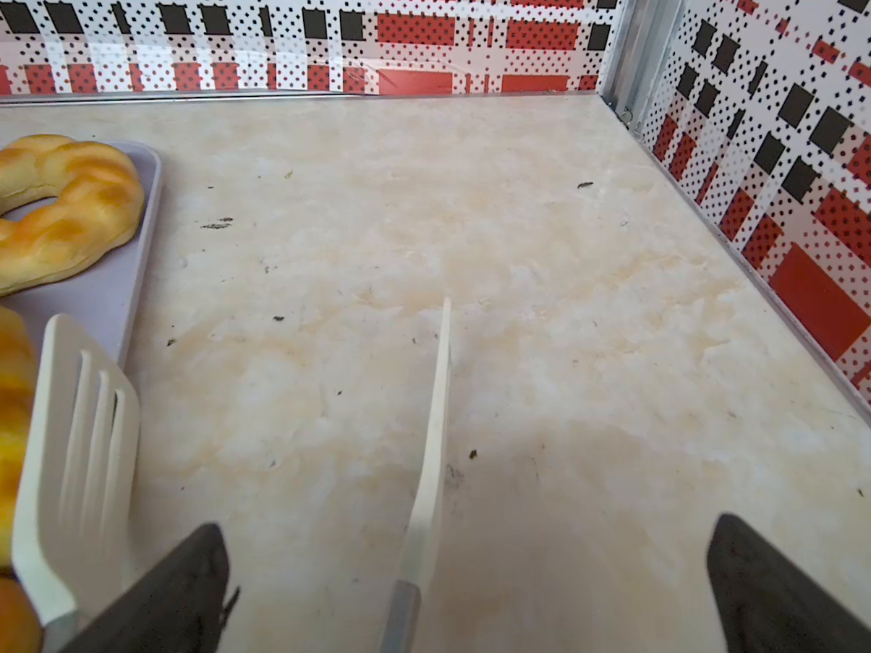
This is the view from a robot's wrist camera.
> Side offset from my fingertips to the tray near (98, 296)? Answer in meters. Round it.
left by 0.17 m
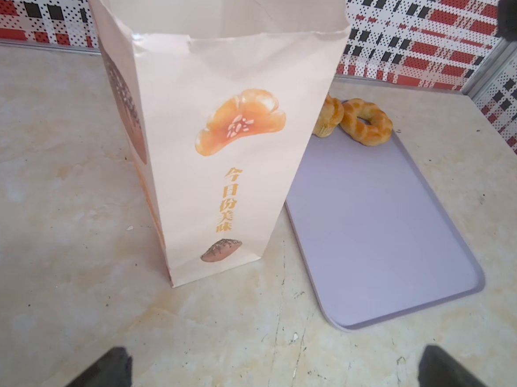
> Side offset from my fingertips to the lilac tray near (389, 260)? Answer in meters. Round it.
right by 0.16 m
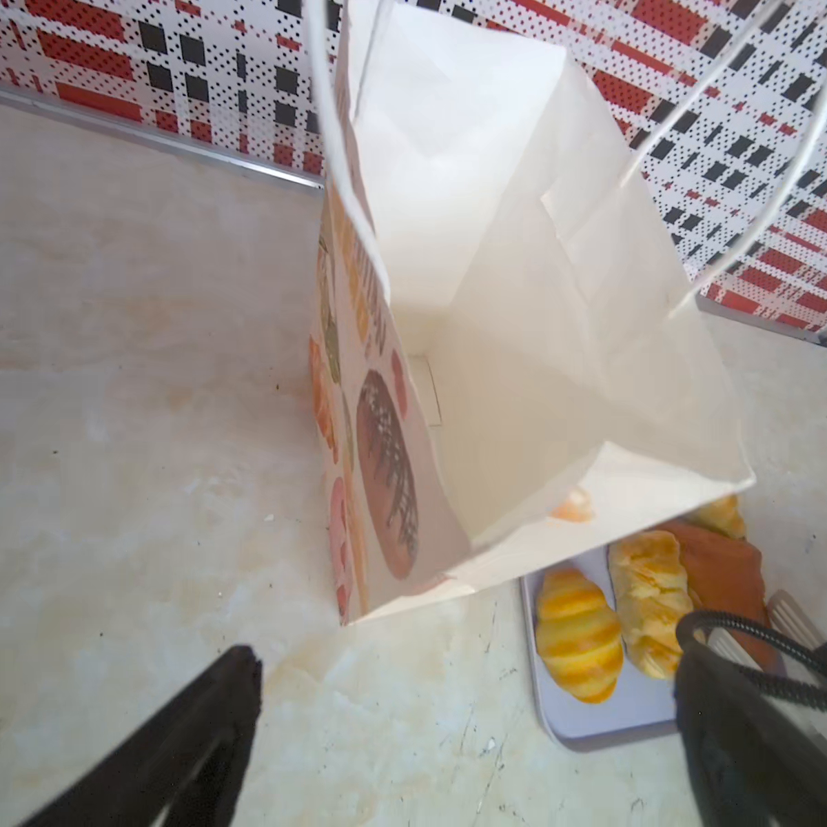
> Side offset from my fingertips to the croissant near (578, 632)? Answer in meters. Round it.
right by 0.09 m
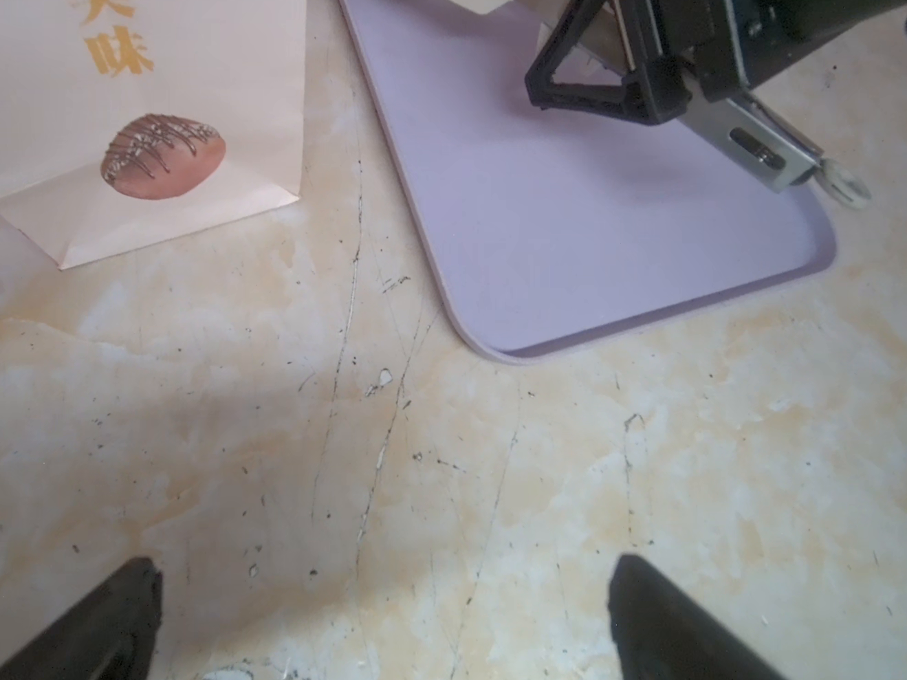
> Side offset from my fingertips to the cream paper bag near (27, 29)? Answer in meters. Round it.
left by 0.09 m
